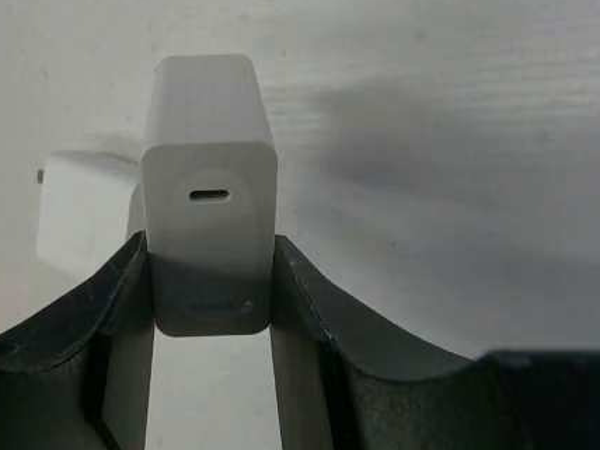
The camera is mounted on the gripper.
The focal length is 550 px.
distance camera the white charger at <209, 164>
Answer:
11.0 centimeters
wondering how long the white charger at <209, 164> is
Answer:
7.2 centimeters
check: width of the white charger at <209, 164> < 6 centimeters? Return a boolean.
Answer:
true
